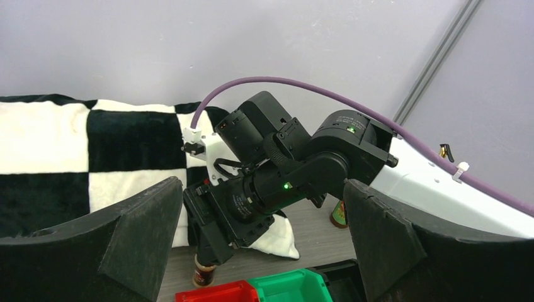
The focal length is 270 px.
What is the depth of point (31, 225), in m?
0.388
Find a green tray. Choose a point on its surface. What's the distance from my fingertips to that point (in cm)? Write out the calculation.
Where the fingertips would meet: at (262, 185), depth ≈ 14.9 cm
Green tray: at (297, 285), depth ≈ 51.4 cm
Forward = object depth − fingertip depth = 51.4 − 14.9 = 36.5 cm
Right of the fingertips ≈ 6.1 cm
Down from the fingertips ≈ 23.5 cm
Distance = √(forward² + right² + down²) = √(36.5² + 6.1² + 23.5²) = 43.8 cm
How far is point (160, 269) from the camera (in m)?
0.120
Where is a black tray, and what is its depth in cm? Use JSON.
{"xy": [340, 273], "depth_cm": 54.7}
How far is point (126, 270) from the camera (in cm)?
9.1
